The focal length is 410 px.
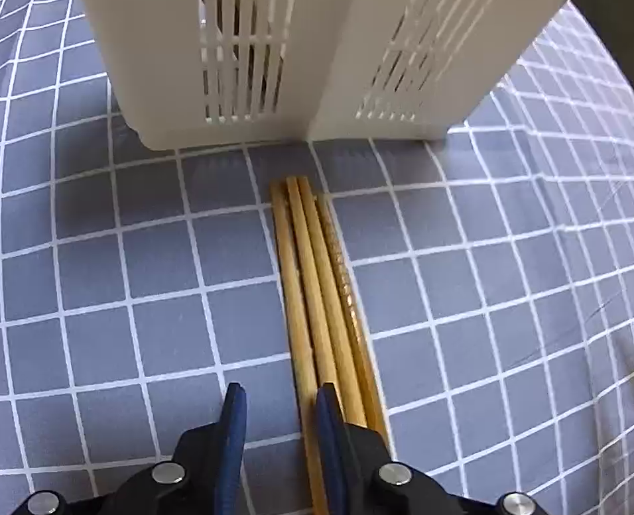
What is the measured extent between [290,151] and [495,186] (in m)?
0.093

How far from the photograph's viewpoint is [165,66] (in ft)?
0.336

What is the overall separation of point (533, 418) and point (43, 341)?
19.4 centimetres

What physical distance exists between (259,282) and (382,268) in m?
0.046

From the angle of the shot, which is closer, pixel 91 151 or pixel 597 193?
pixel 91 151

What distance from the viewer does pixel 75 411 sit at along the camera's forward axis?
0.372 ft

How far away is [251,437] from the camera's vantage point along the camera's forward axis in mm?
123

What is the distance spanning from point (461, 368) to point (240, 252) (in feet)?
0.304

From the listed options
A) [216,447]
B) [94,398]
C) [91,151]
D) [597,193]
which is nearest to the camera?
[216,447]

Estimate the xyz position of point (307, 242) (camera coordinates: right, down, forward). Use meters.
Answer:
(-0.003, -0.005, 0.145)

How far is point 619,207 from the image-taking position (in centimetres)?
19.4

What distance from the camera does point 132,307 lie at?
128mm

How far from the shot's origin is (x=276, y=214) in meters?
0.148

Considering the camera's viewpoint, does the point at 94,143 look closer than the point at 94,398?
No

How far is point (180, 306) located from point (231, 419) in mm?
50

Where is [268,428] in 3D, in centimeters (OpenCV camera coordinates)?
(-1.5, 5.6, 12.5)

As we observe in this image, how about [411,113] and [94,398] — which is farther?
[411,113]

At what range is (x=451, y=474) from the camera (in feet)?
0.430

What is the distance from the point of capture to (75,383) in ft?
0.382

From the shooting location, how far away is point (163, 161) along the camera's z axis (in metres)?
0.147

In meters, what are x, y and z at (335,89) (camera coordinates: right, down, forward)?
(0.007, -0.056, 0.128)

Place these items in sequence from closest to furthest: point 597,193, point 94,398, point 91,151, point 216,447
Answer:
point 216,447 < point 94,398 < point 91,151 < point 597,193

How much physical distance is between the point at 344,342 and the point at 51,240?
114mm
